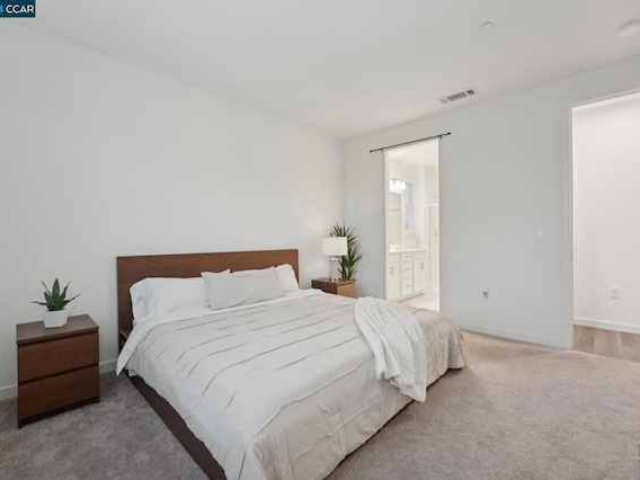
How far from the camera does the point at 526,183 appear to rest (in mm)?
3455

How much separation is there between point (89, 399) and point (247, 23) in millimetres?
3104

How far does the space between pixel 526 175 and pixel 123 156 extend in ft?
14.2

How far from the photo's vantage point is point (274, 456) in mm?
1224

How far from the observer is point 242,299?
9.80 ft

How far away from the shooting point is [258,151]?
13.2 ft

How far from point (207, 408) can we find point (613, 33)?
13.3ft

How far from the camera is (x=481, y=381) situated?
2513mm

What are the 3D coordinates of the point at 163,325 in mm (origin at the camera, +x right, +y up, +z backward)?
(-1220, -665, -2372)

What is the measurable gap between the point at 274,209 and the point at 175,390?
111 inches

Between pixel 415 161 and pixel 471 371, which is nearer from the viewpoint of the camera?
pixel 471 371

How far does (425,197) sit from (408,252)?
1922 mm

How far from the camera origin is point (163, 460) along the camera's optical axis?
1.69 metres

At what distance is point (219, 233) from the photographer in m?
3.63

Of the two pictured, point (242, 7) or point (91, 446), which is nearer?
point (91, 446)

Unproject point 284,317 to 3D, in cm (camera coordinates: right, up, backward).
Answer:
(-30, -65, -254)

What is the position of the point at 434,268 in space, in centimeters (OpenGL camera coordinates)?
(257, -64, -668)

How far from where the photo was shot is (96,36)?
2.57 metres

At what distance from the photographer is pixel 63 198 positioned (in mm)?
2616

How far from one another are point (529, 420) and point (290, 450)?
1.69 m

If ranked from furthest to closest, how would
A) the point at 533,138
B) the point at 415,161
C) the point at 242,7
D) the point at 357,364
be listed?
the point at 415,161
the point at 533,138
the point at 242,7
the point at 357,364

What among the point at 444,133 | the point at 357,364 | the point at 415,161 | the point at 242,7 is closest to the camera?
the point at 357,364

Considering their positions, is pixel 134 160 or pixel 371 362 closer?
pixel 371 362
